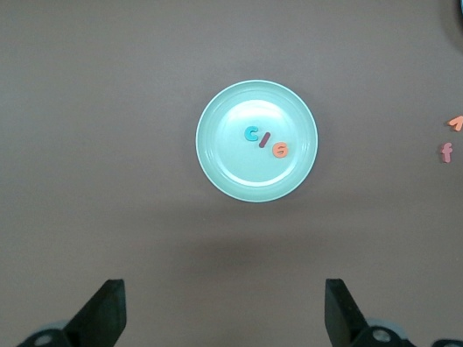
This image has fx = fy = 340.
### So is the plate at [256, 130] left of the fingers, or right of them?
right

### Teleop check — nudging the hand 93 centimeters forward, would it still be short of the plate at [256, 130]?
no

### Homework: in the wrist camera image, how far above or below the gripper axis is the plate at [256, 130]? Use centimeters. Roughly is fine.
7 up

